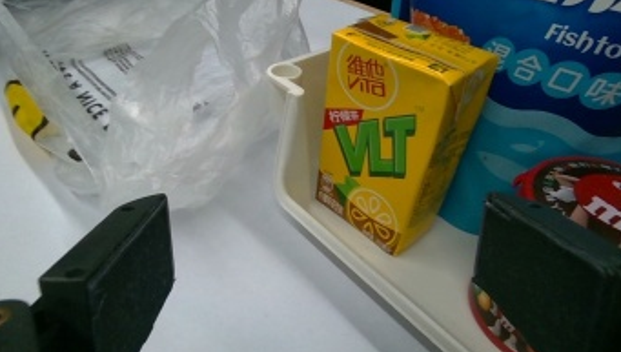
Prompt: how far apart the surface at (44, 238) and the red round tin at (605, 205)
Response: 10.8 inches

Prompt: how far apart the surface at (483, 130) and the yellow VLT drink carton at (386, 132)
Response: 2.1 inches

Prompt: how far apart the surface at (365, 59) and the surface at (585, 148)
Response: 4.2 inches

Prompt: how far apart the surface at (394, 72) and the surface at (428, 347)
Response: 5.1 inches

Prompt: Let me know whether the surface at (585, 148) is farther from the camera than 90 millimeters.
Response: yes

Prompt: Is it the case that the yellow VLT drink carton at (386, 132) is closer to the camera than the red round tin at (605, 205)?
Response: no

